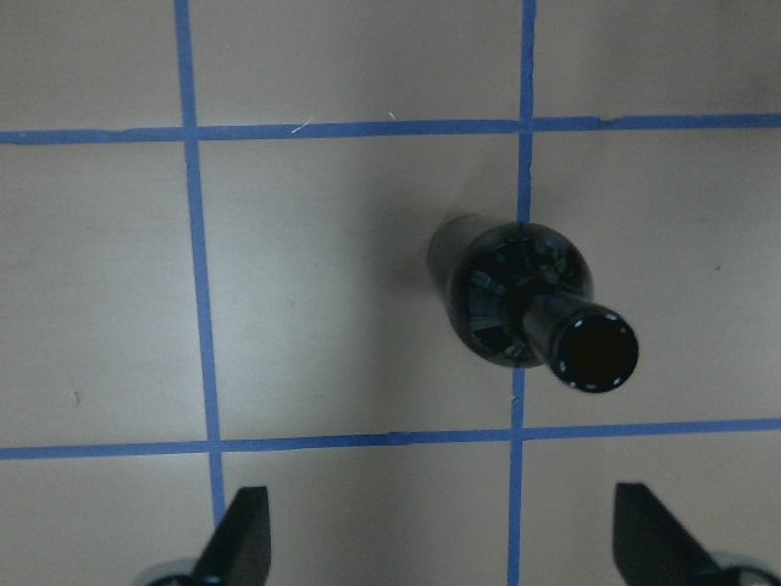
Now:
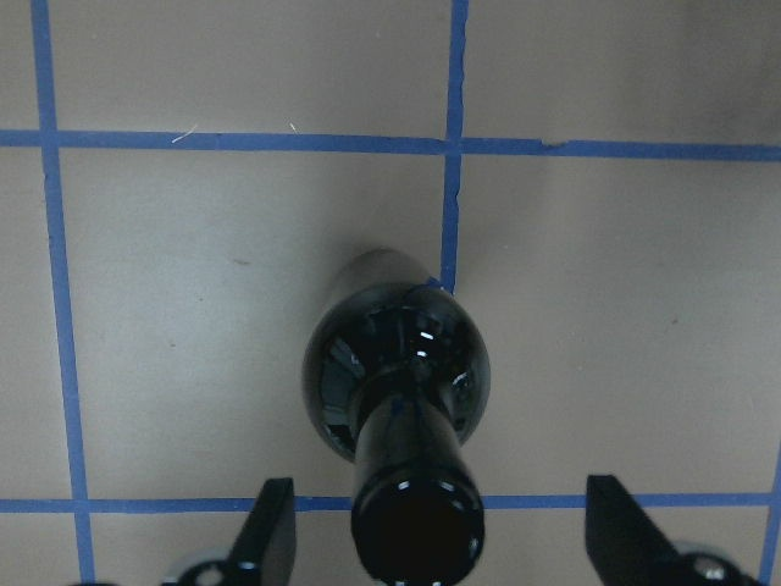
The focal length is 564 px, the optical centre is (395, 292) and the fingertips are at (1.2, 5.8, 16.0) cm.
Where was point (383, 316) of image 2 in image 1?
[509, 248]
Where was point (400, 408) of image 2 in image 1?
[548, 298]
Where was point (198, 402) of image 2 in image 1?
[316, 352]
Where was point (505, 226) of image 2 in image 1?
[571, 191]
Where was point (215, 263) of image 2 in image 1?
[327, 233]
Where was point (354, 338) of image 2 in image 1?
[489, 266]
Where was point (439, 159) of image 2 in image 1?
[514, 137]
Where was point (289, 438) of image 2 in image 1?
[394, 381]
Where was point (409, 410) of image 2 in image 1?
[556, 297]
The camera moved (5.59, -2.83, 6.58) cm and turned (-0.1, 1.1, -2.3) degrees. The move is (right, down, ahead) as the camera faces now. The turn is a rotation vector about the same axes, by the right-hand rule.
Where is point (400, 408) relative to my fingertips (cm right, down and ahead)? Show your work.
Match in image 1: (548, 298)
Lens distortion: small
With the camera's turn undone = (548, 298) rotated by (0.1, -1.1, 2.3) degrees = (536, 303)
Disparity in x = 536 - 400 = 136 px
Pixels from centre = 536 - 395 = 141 px
Depth = (focal length · move right - pixels from centre · move ahead) / disparity = (564 · 5.59 - 141 · 6.58) / 136 = (3152.76 - 927.78) / 136 = 2224.98 / 136 = 16.4 cm
Right of the camera = (x - centre x) · depth / focal length = (400 - 395) · 16.4 / 564 = 0.1 cm
Down from the camera = (y - centre y) · depth / focal length = (408 - 292) · 16.4 / 564 = 3.4 cm
Offset = (right, down, depth) - fingertips = (0.1, 3.4, 16.4) - (1.2, 5.8, 16.0) = (-1.1, -2.4, 0.4) cm
Is that point where the fingertips would close? no
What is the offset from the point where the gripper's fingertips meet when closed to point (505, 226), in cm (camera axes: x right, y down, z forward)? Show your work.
Match in image 1: (571, 191)
Lens distortion: small
With the camera's turn undone = (571, 191) rotated by (0.1, -1.1, 2.3) degrees = (563, 197)
Disparity in x = 563 - 505 = 58 px
Pixels from centre = 563 - 395 = 168 px
Depth = (focal length · move right - pixels from centre · move ahead) / disparity = (564 · 5.59 - 168 · 6.58) / 58 = (3152.76 - 1105.44) / 58 = 2047.32 / 58 = 35.3 cm
Right of the camera = (x - centre x) · depth / focal length = (505 - 395) · 35.3 / 564 = 6.9 cm
Down from the camera = (y - centre y) · depth / focal length = (226 - 292) · 35.3 / 564 = -4.1 cm
Offset = (right, down, depth) - fingertips = (6.9, -4.1, 35.3) - (1.2, 5.8, 16.0) = (5.7, -9.9, 19.3) cm
Is that point where the fingertips would close? no
